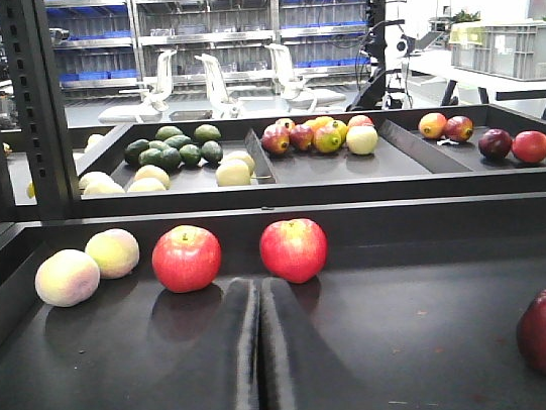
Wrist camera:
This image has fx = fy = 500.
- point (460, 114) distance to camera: 157.7 centimeters.
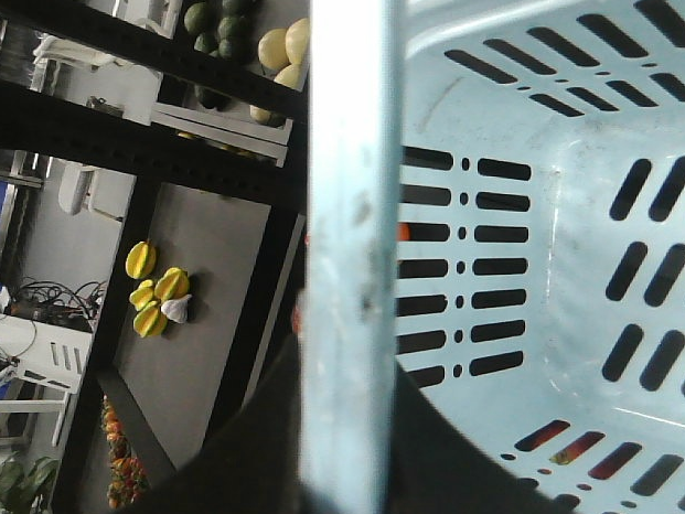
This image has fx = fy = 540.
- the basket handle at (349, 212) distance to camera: 7.5 centimeters.
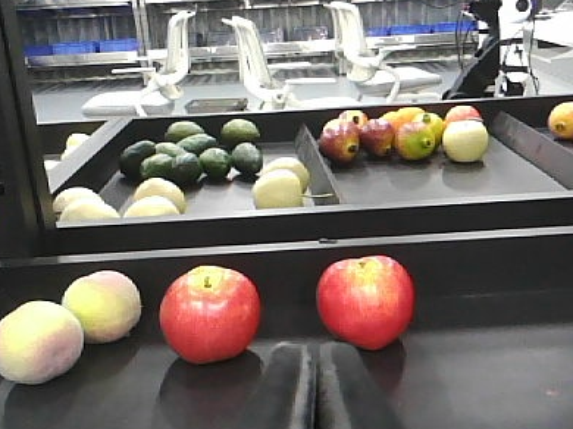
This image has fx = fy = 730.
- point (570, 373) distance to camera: 65.3 centimeters.
